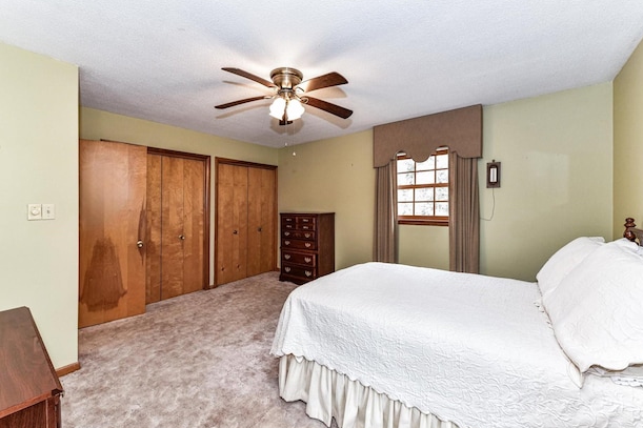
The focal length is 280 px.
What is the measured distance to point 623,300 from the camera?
1055 millimetres

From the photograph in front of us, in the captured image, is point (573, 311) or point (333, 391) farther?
point (333, 391)

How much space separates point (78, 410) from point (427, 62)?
11.1ft

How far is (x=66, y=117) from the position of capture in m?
2.15

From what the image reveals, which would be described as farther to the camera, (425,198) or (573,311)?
(425,198)

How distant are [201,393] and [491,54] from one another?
126 inches

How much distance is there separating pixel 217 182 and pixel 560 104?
4330 mm

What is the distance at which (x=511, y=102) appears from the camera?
296 centimetres

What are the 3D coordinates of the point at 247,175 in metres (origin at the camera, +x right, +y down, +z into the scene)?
(-1.28, -0.68, 4.84)

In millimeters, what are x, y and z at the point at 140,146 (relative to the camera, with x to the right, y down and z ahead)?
(-2079, -776, 3178)

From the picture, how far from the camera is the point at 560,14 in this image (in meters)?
1.62

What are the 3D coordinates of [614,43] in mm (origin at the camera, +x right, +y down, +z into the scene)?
(2007, -1172, 1910)

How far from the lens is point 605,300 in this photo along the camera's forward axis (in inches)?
43.8

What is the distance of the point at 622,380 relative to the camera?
101cm

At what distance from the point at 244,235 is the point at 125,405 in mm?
3107

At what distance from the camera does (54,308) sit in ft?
7.00

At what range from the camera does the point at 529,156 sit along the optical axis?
289cm

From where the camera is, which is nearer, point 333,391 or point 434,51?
point 333,391

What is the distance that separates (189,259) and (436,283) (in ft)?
11.2

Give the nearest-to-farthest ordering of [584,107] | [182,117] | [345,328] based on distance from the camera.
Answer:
[345,328]
[584,107]
[182,117]

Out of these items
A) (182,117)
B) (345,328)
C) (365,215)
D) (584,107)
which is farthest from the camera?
(365,215)

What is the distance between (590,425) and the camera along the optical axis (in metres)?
1.01

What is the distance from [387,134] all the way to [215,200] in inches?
109
